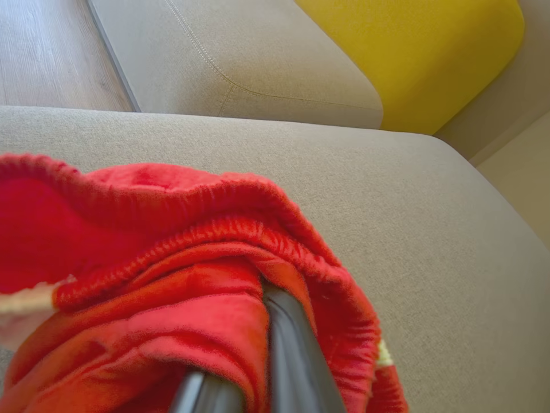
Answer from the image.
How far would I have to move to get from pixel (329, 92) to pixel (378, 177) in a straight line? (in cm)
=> 26.9
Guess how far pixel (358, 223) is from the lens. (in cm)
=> 31.8
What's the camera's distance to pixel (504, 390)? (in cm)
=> 27.3
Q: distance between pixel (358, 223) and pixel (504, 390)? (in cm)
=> 20.6
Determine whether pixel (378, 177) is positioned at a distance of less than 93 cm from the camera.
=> yes
